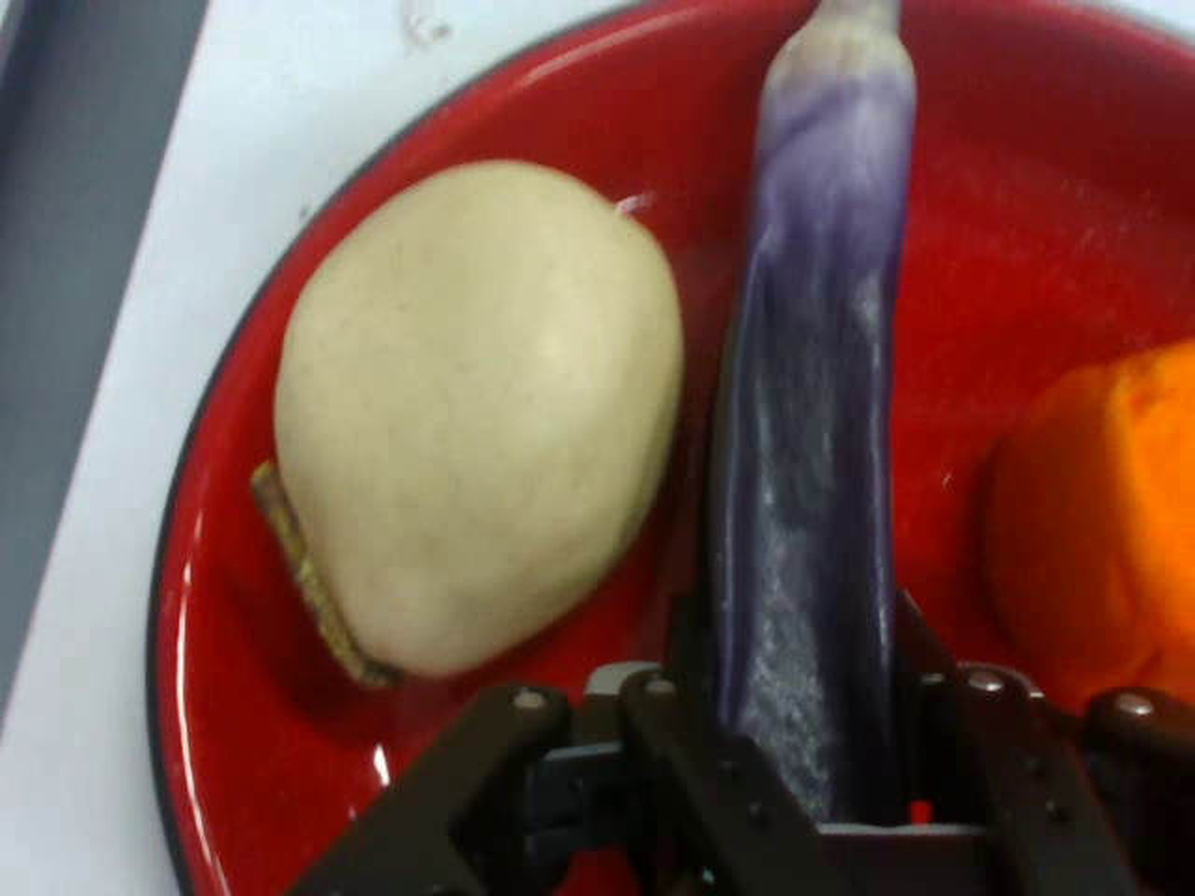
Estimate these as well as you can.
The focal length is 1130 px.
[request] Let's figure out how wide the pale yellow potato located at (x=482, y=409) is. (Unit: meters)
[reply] About 0.082 m, judging by the image.
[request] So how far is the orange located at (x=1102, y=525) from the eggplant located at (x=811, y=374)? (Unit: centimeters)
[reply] They're about 5.3 cm apart.
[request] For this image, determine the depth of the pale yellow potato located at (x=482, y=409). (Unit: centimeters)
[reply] Estimated at 18.3 cm.
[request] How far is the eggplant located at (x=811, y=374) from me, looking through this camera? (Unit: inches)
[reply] Depth: 6.6 in.
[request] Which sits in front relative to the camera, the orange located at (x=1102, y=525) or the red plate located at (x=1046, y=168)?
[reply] Going with the orange.
